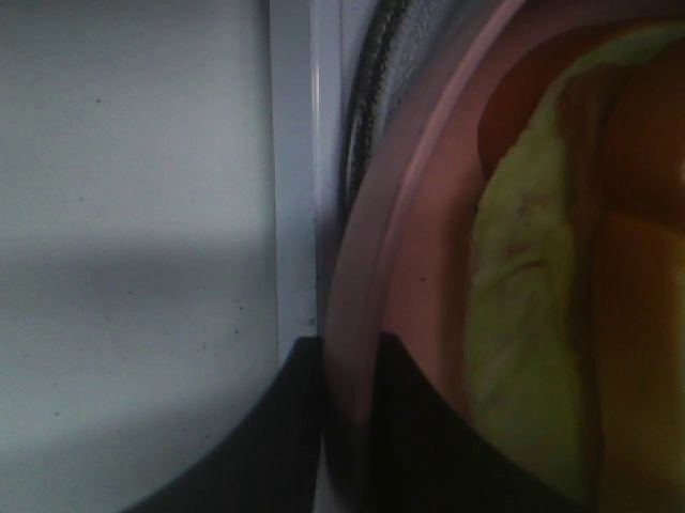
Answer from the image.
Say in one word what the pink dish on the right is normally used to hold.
Food
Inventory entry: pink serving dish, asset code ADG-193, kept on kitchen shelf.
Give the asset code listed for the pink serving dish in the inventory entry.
The asset code is ADG-193.
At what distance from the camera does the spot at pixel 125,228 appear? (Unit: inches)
around 6.2 inches
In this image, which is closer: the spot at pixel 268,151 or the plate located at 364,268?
the plate located at 364,268
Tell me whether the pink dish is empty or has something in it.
Has something in it
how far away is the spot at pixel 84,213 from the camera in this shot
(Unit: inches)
around 6.0 inches
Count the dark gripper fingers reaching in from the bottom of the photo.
Two fingers
